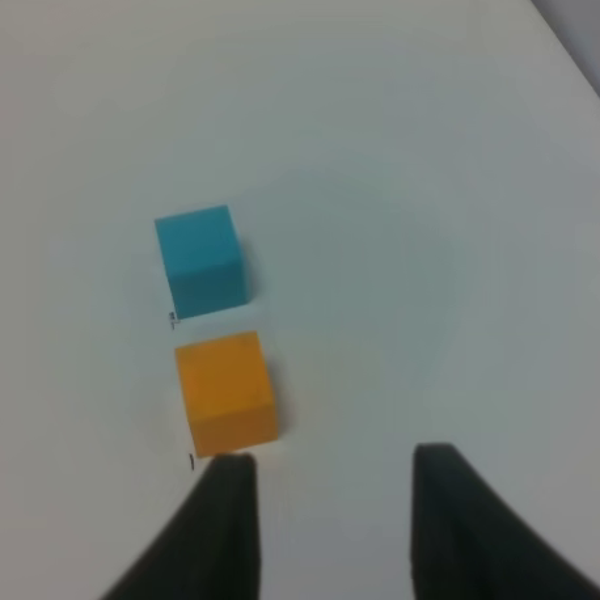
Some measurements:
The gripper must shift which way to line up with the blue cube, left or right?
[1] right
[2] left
[2] left
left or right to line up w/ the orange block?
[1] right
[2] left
[2] left
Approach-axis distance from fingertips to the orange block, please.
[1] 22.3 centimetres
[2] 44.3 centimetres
[1] 22.3 centimetres
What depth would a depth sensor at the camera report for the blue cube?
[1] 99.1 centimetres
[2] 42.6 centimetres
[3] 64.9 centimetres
[2] 42.6 centimetres
